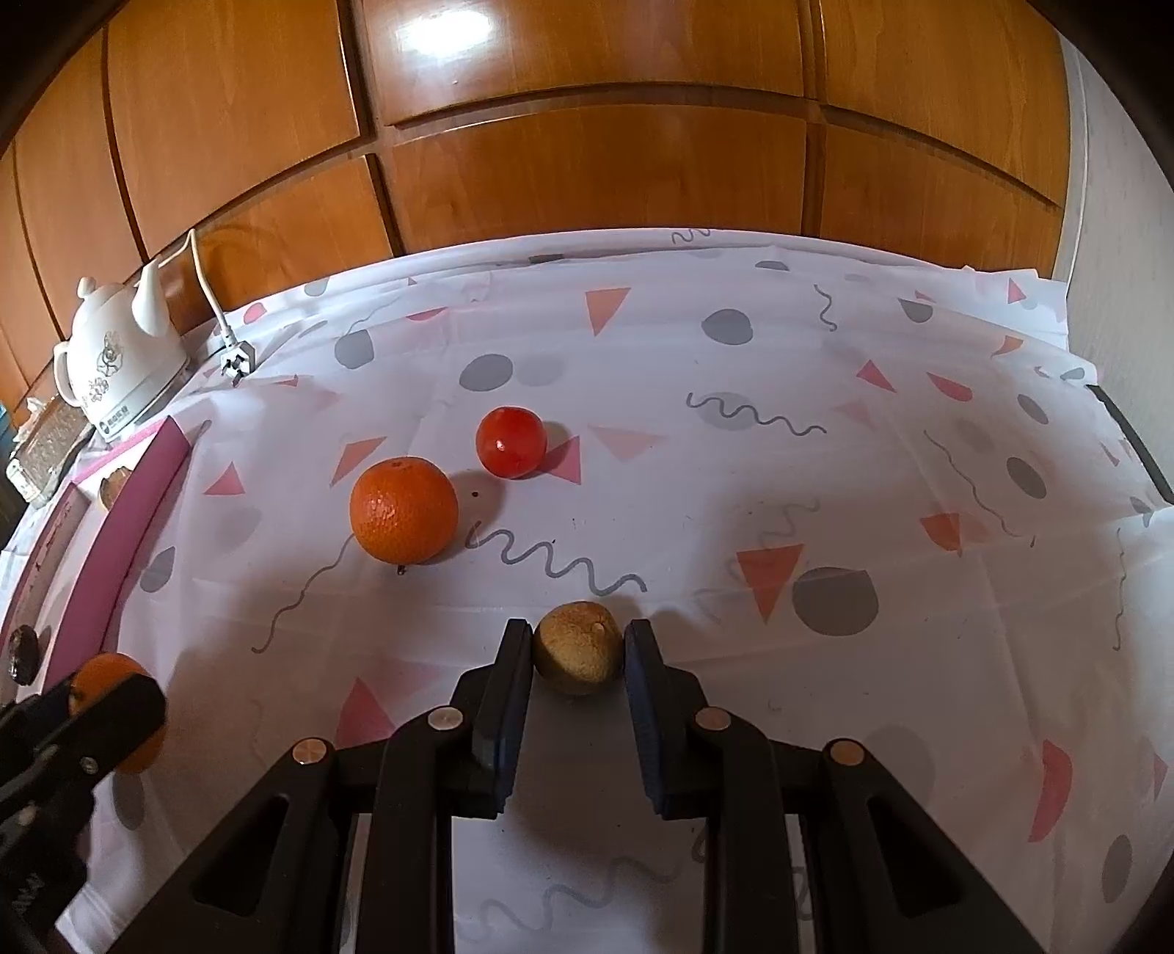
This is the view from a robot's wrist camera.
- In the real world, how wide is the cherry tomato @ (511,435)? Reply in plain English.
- Probably around 2.7 centimeters.
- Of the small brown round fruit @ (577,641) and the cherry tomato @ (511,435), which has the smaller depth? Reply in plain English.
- Should be the small brown round fruit.
